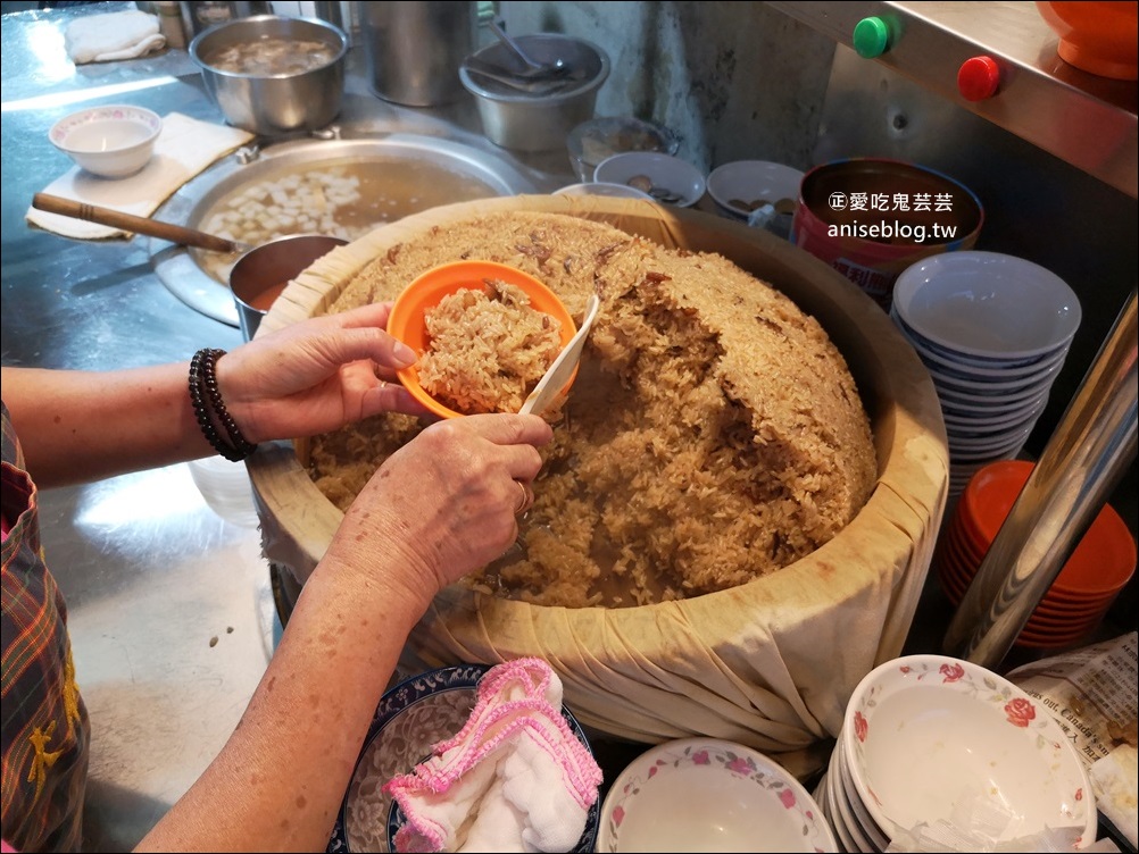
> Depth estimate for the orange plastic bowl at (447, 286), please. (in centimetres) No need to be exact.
Roughly 78 centimetres.
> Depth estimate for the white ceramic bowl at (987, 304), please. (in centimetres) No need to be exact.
Roughly 83 centimetres.
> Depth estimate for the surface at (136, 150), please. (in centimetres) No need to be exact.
Roughly 119 centimetres.
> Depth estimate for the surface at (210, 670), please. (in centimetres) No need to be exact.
Roughly 83 centimetres.
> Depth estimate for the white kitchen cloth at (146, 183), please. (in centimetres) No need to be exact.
Roughly 122 centimetres.
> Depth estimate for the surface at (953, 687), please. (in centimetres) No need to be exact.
Roughly 66 centimetres.
